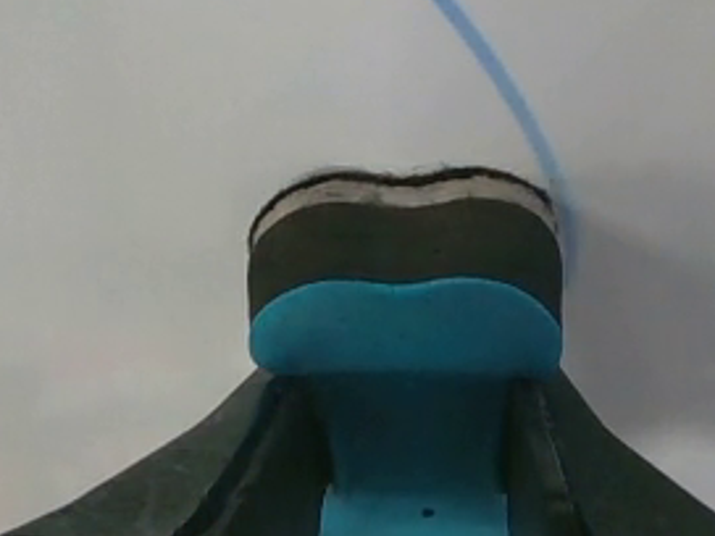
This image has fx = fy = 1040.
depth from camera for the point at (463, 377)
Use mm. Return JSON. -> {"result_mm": 119}
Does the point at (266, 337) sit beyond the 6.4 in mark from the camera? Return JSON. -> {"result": false}
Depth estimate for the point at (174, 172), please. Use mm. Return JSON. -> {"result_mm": 134}
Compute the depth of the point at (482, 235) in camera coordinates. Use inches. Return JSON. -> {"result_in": 4.5}
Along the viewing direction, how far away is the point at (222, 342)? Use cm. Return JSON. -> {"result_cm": 16.1}
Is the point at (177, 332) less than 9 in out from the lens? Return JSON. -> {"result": true}
